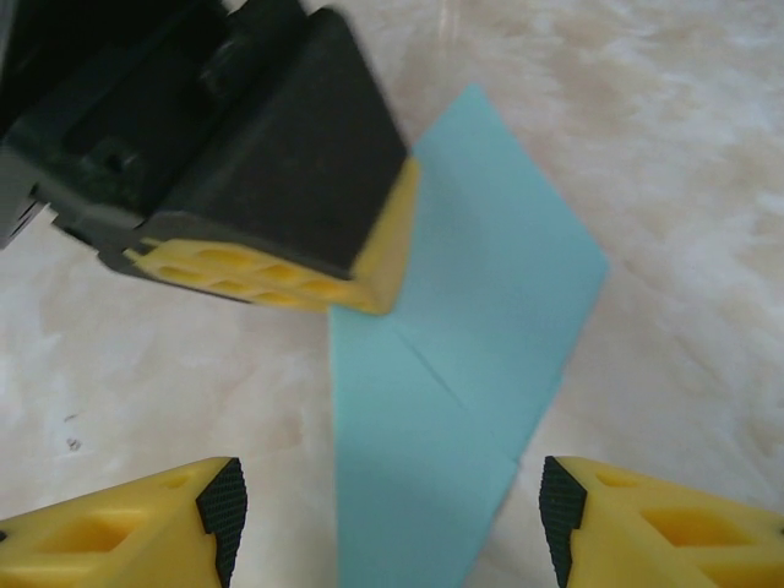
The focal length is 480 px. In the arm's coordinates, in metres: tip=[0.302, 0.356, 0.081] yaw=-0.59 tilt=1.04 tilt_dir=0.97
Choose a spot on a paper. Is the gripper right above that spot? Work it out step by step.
Paper: at (407, 527)
Spot straight below the gripper: (392, 529)
Gap right in the image ~ 0.004 m
Gap up in the image ~ 0.001 m
Image right, in the arm's axes = (cos(yaw), sin(yaw)) = (cos(-0.59), sin(-0.59)) = (0.831, -0.556)
Image up, in the arm's axes = (-sin(yaw), cos(yaw)) = (0.556, 0.831)
Move = gap right * image right + gap up * image up = 0.004 * (0.831, -0.556) + 0.001 * (0.556, 0.831) = (0.004, -0.001) m
Goal = tip + move = (0.302, 0.356) + (0.004, -0.001) = (0.306, 0.355) m
Distance to move = sqrt(0.004**2 + (-0.001)**2) = 0.004 m
Lined up (within 0.02 m)? 0.004 < 0.02, so yes
